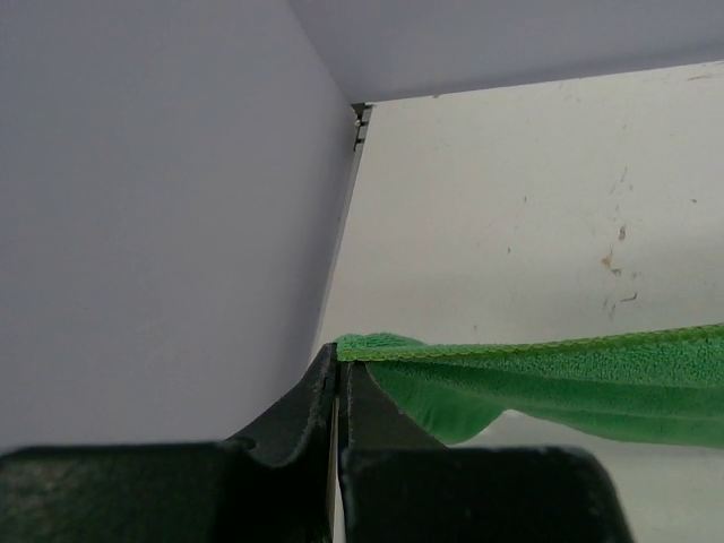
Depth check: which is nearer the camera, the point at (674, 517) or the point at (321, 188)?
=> The point at (674, 517)
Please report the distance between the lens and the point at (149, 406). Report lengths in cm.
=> 35.3 centimetres
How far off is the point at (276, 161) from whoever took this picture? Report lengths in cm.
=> 49.4 centimetres
